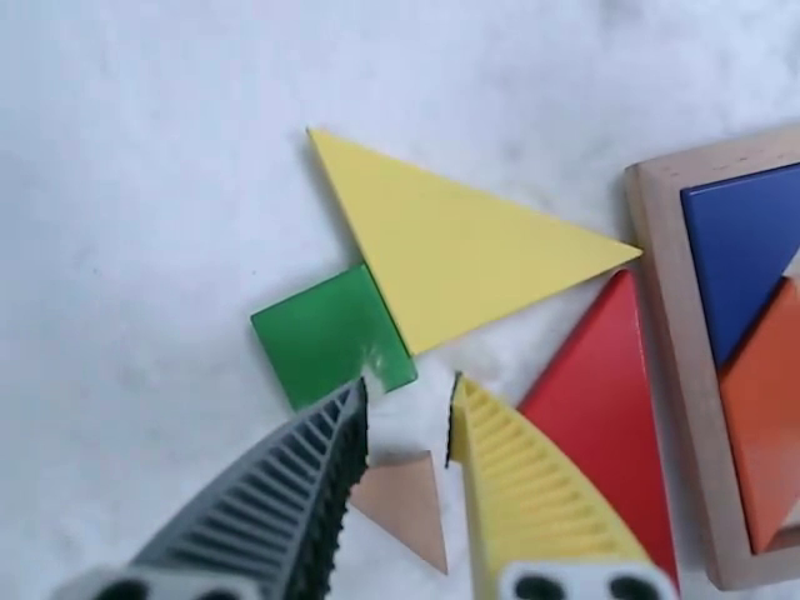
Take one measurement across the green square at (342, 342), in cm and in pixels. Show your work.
Real span ≈ 3.6 cm
Endpoints: (276, 375), (391, 319)
Apparent span = √((391 − 276)² + (375 − 319)²) = 128 px
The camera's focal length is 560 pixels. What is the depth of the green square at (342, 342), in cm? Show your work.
Depth = focal length × real span / apparent span = 560 × 3.6 / 128 = 15.8 cm
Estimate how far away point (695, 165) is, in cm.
15.6
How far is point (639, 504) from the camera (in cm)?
15.5
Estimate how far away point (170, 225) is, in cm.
16.4
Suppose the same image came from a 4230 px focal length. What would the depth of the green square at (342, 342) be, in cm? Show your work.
Depth = focal length × real span / apparent span = 4230 × 3.6 / 128 = 119.0 cm
